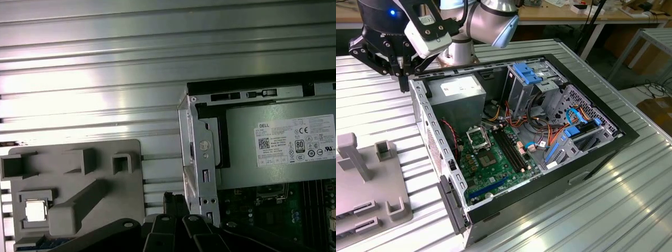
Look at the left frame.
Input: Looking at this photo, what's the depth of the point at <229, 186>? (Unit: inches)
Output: Approximately 8.3 in
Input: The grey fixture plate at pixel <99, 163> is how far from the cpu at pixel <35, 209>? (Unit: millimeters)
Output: Approximately 124 mm
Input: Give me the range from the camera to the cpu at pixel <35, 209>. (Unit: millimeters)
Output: Approximately 347 mm
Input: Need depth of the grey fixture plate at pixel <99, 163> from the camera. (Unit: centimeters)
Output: Approximately 36.3 cm
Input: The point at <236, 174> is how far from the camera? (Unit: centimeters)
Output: Approximately 21.2 cm
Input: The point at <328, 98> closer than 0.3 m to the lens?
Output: Yep
